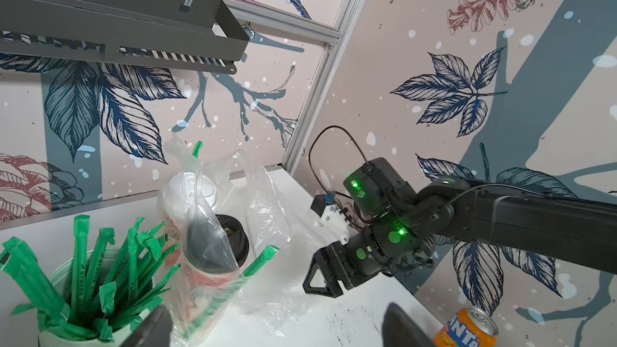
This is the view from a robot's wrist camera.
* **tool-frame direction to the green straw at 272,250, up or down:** down
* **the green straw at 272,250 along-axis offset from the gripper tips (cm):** 19.1
